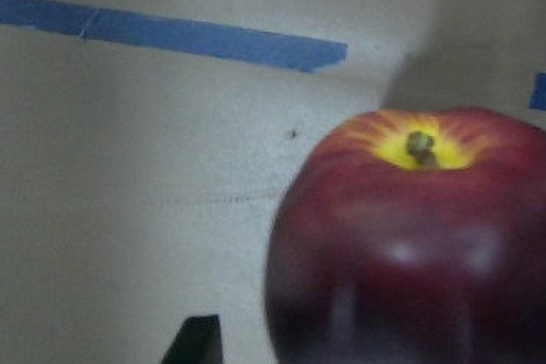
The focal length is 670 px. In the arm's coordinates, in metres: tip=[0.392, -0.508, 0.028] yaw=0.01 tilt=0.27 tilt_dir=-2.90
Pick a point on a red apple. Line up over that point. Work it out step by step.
Red apple: pixel (440, 265)
Where the gripper would land: (420, 327)
Error right in the picture ≈ 0.010 m
Error up in the picture ≈ 0.030 m
Picture right, in the arm's axes = (cos(yaw), sin(yaw)) = (cos(0.01), sin(0.01)) = (1.000, 0.010)
Picture up, in the arm's axes = (-sin(yaw), cos(yaw)) = (-0.010, 1.000)
Move = error right × picture right + error up × picture up = 0.010 × (1.000, 0.010) + 0.030 × (-0.010, 1.000) = (0.010, 0.030) m
Target = tip + move = (0.392, -0.508) + (0.010, 0.030) = (0.402, -0.478) m
Length of the move = √(0.010² + 0.030²) = 0.032 m
Lined up already (within 0.02 m)? 0.032 ≥ 0.02, so no
